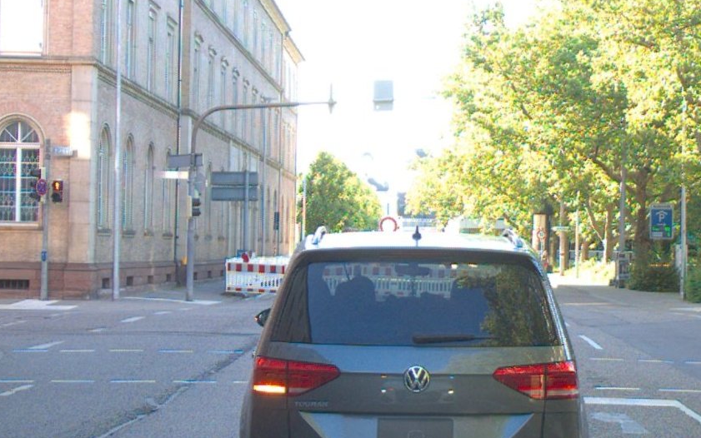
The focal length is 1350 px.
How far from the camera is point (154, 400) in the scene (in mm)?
13863

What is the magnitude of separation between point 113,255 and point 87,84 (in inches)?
200

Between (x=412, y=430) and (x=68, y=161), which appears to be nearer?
(x=412, y=430)

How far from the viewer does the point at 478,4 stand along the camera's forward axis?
62.1 meters

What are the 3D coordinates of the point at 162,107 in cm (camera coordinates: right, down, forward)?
(-615, -349, 4471)

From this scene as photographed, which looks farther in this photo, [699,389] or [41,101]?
[41,101]

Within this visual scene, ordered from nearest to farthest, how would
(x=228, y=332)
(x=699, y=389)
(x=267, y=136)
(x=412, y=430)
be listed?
(x=412, y=430)
(x=699, y=389)
(x=228, y=332)
(x=267, y=136)

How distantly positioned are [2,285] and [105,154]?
4.65 m

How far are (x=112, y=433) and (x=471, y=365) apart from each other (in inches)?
239

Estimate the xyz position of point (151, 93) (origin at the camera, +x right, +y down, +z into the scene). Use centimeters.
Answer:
(-618, -373, 4241)

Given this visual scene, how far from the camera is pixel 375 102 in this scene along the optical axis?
128 ft

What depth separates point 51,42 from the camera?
35754 millimetres

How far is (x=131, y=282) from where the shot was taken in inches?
1604

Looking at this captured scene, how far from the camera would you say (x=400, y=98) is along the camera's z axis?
38785 mm

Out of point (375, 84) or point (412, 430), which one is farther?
point (375, 84)

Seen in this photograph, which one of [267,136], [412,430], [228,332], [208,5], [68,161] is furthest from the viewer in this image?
[267,136]

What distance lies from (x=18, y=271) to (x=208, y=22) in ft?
62.2

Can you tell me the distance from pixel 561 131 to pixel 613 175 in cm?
306

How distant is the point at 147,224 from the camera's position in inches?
1729

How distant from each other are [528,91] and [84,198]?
31224mm

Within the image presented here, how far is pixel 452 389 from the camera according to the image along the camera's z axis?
19.8 feet

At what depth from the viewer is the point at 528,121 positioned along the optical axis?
64134mm

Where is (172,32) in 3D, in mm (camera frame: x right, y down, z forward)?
(-6146, -6138, 47086)
